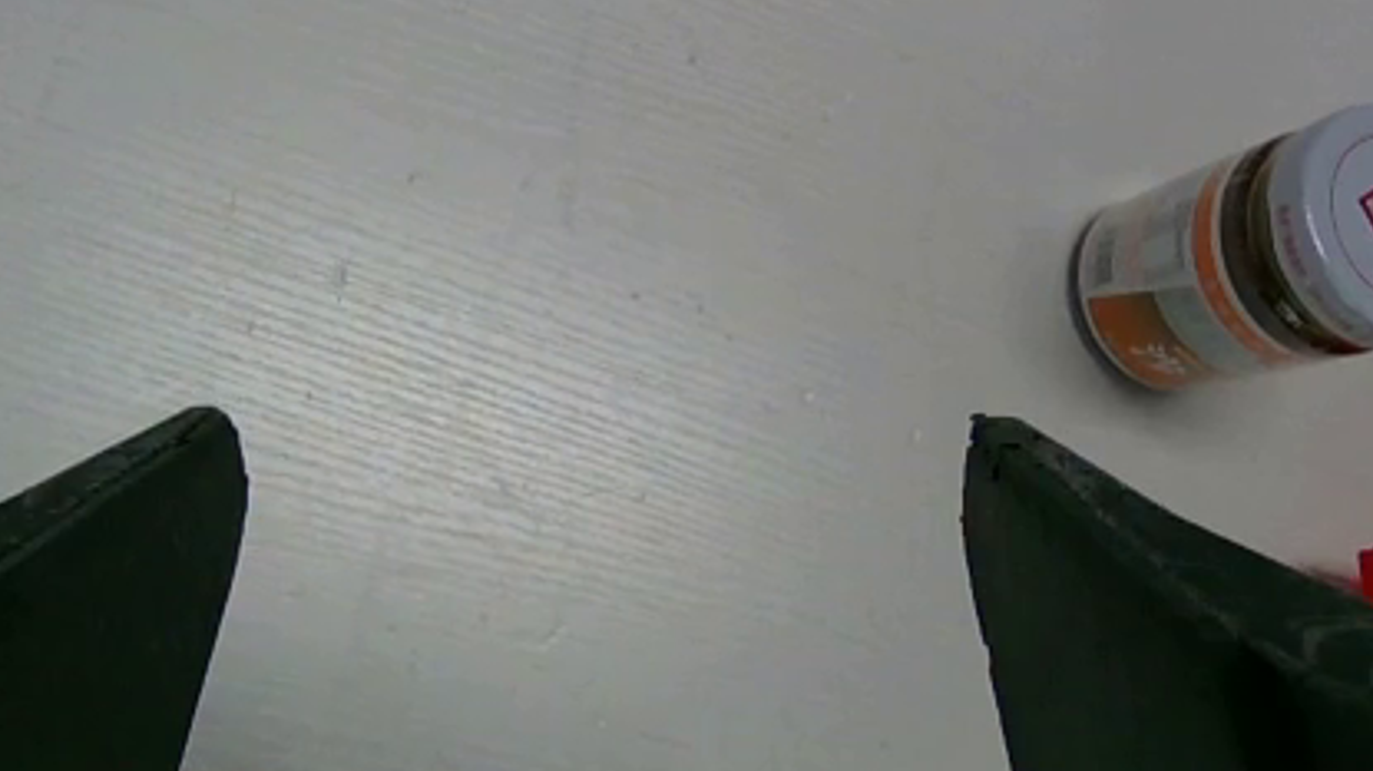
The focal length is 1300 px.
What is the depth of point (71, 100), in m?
0.324
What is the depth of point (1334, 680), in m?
0.075
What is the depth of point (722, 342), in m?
0.363
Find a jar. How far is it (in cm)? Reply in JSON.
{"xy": [1325, 243], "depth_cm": 31.4}
